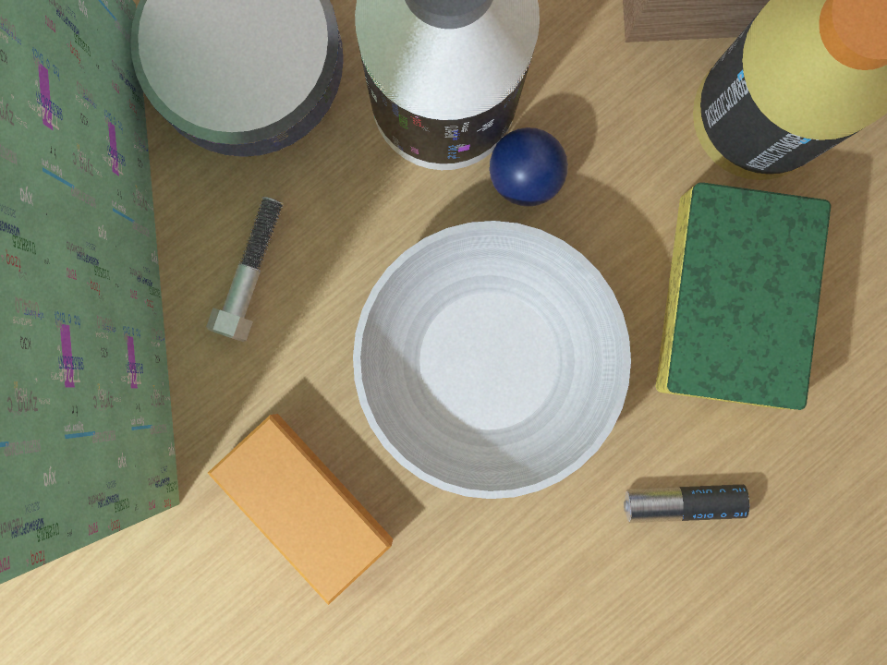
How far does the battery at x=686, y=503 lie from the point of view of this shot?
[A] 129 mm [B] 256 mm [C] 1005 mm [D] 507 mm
D
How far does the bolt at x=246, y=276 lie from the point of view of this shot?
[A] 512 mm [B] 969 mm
A
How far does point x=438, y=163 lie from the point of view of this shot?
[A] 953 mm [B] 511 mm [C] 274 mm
B
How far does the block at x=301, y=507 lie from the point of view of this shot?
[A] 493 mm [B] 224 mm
A
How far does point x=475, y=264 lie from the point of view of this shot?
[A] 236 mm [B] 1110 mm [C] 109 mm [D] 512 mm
D
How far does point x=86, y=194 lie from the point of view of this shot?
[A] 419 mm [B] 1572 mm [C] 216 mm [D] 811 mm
A
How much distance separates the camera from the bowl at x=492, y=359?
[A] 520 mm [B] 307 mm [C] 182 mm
A
